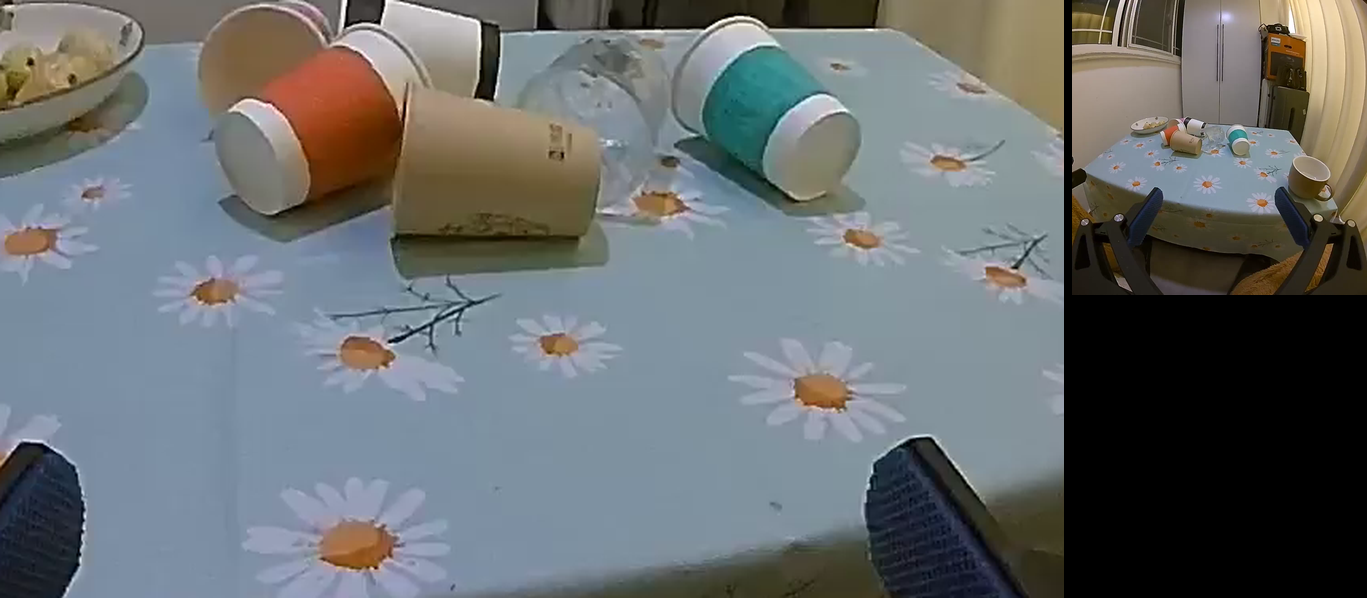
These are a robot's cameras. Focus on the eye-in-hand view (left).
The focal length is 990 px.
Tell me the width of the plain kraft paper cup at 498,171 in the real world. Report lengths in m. 0.059 meters
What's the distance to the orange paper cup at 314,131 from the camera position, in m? 0.447 meters
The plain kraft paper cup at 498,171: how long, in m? 0.090 meters
